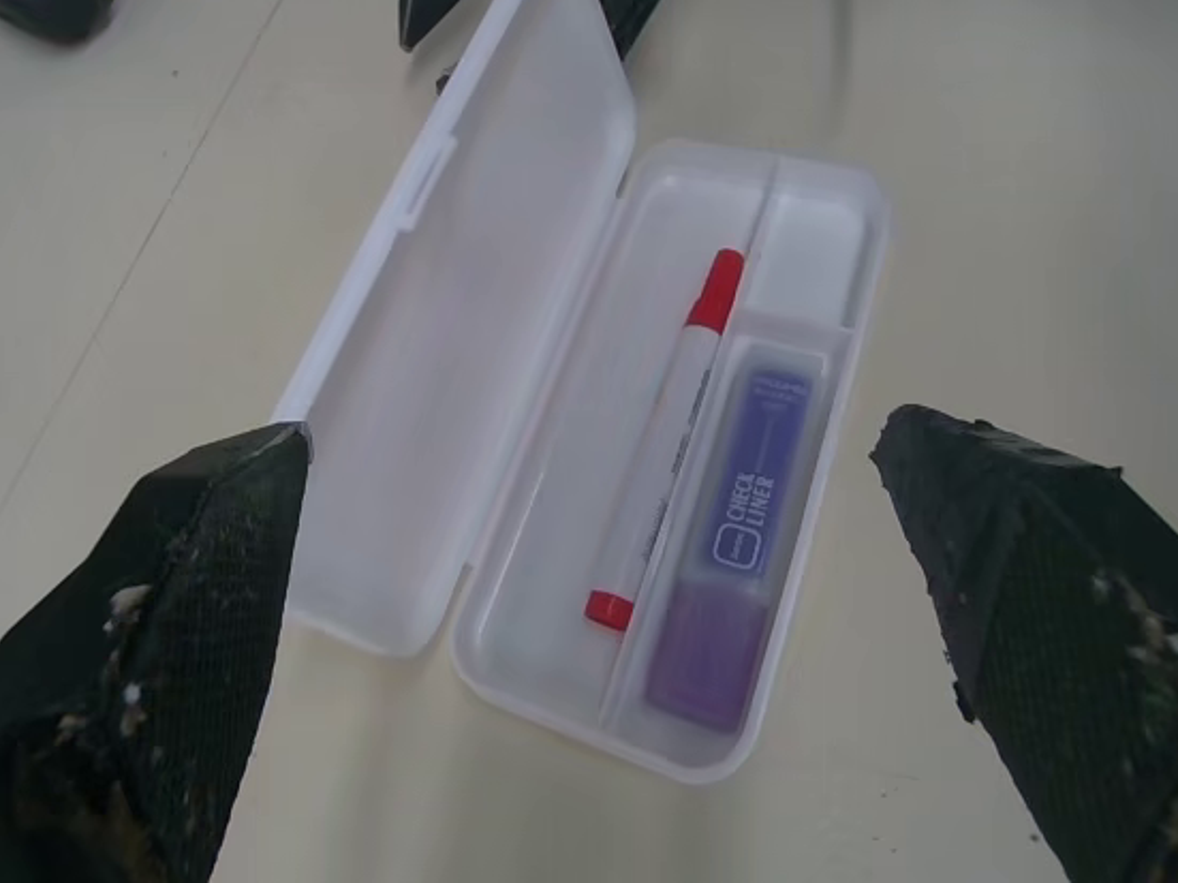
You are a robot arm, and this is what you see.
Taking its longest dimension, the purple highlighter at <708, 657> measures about 111 mm.
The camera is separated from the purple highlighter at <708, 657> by 242 mm.
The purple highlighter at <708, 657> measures 26 mm across.
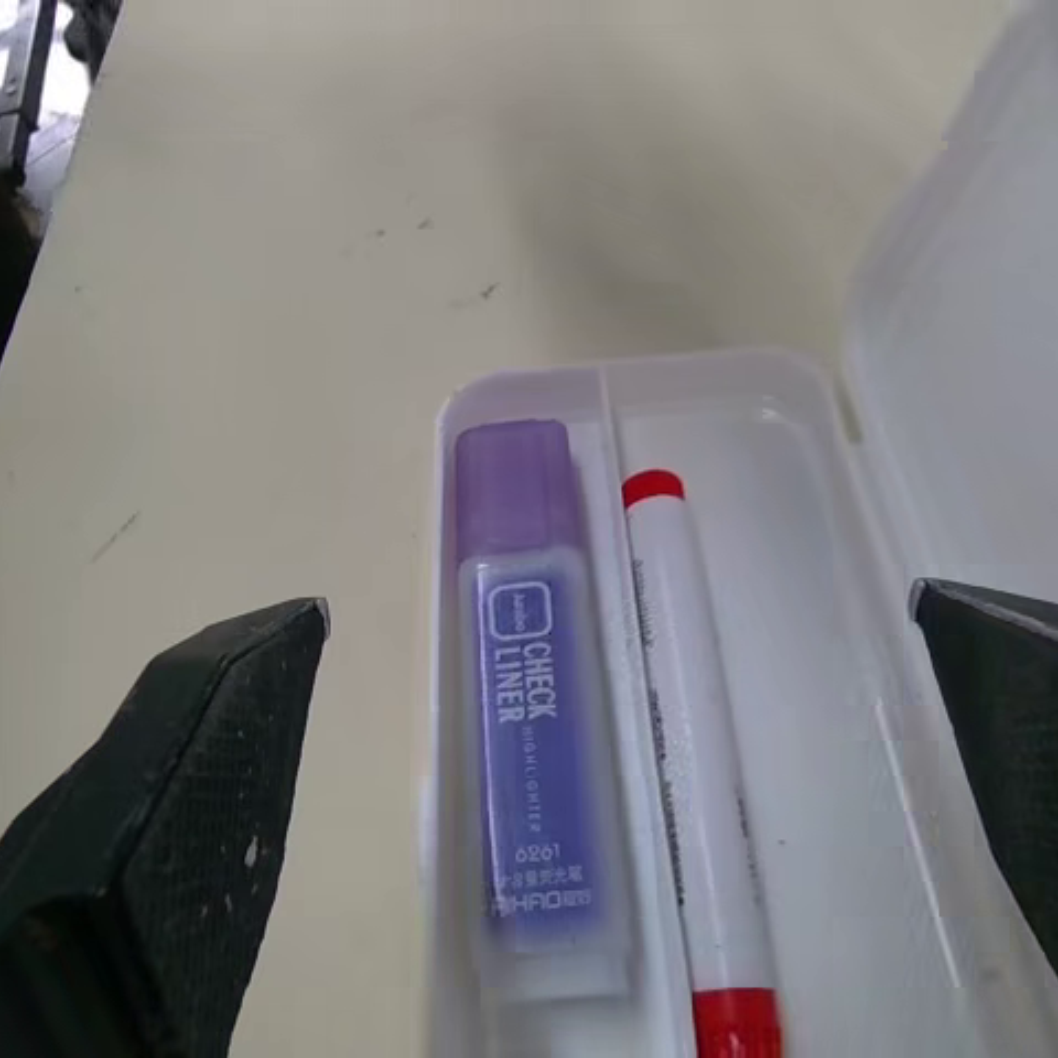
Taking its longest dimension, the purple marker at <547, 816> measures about 114 mm.
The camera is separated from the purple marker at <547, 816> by 147 mm.
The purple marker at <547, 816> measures 25 mm across.
